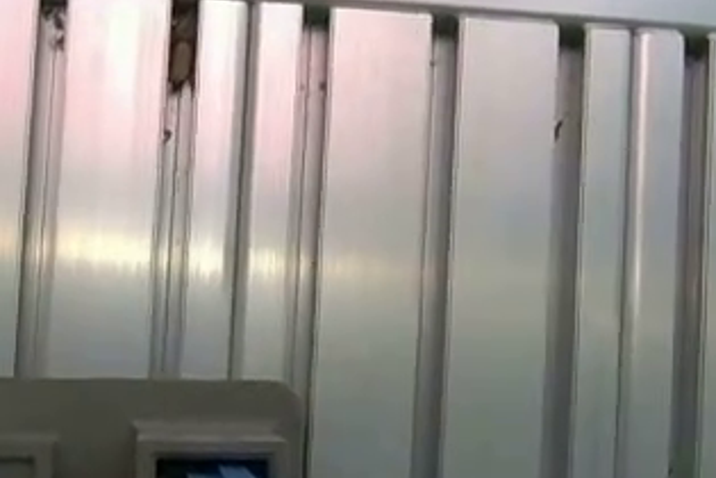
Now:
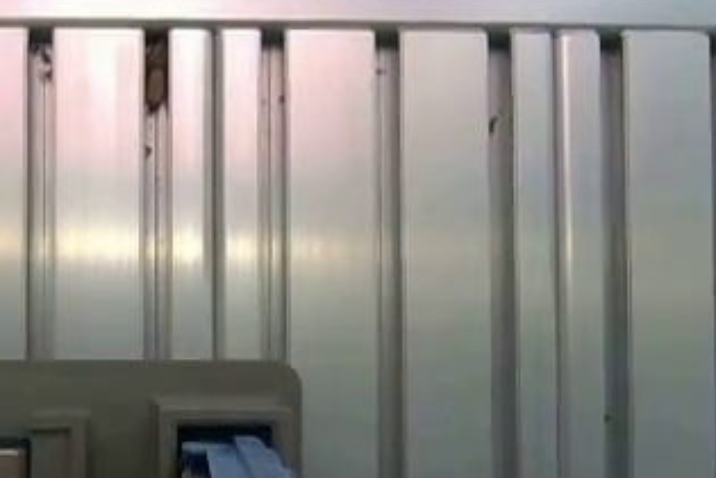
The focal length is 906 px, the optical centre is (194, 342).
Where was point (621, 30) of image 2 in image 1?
[709, 33]
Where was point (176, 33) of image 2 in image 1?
[207, 2]
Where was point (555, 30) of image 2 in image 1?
[635, 28]
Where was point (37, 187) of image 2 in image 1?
[39, 169]
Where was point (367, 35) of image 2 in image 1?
[423, 19]
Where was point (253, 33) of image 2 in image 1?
[295, 8]
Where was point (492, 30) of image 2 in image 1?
[564, 23]
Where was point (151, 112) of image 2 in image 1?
[173, 92]
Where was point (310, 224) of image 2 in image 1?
[346, 230]
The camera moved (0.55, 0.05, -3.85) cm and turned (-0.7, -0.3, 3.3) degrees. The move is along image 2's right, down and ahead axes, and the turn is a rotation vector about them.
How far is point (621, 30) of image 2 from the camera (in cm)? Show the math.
In image 1: (709, 33)
Lens distortion: small
With the camera's turn undone = (709, 33) rotated by (0.7, 0.3, -3.3) degrees = (698, -10)
Shift in x = 698 − 621 = 77 px
Pixels from centre = 698 − 194 = 504 px
Depth = (focal length × move right − pixels from centre × move ahead) ÷ shift = (906 × 0.55 − 504 × (-3.85)) ÷ 77 = (498.3 − (-1940.4)) ÷ 77 = 2438.7 ÷ 77 = 31.7 cm
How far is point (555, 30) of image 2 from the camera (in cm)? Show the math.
In image 1: (635, 28)
Lens distortion: small
With the camera's turn undone = (635, 28) rotated by (0.7, 0.3, -3.3) degrees = (624, -10)
Shift in x = 624 − 555 = 69 px
Pixels from centre = 624 − 194 = 430 px
Depth = (focal length × move right − pixels from centre × move ahead) ÷ shift = (906 × 0.55 − 430 × (-3.85)) ÷ 69 = (498.3 − (-1655.5)) ÷ 69 = 2153.8 ÷ 69 = 31.2 cm
